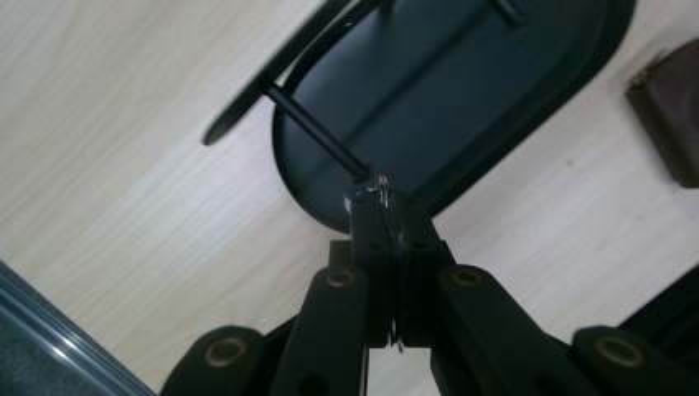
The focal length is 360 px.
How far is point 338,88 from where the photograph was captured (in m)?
0.277

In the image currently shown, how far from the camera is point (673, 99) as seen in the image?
0.265m

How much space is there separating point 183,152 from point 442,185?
0.210 m

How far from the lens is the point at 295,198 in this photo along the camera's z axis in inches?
11.47

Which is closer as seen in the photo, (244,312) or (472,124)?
(472,124)

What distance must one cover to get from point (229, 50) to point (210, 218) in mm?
133

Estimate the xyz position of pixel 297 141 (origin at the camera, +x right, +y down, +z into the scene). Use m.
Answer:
(-0.041, -0.045, 0.283)

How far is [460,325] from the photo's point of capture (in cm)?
6.1

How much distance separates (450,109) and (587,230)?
0.160m

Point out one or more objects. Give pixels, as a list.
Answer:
- small metal ring (381, 187)

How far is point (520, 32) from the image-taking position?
27.4cm

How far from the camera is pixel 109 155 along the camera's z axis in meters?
0.282

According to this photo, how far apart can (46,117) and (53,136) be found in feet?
0.047

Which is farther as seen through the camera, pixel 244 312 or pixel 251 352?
pixel 244 312

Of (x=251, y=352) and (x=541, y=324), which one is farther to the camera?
(x=541, y=324)

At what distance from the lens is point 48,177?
0.928 feet

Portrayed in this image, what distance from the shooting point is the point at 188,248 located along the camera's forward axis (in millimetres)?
297

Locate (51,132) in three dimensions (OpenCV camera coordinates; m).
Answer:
(-0.233, -0.051, 0.277)
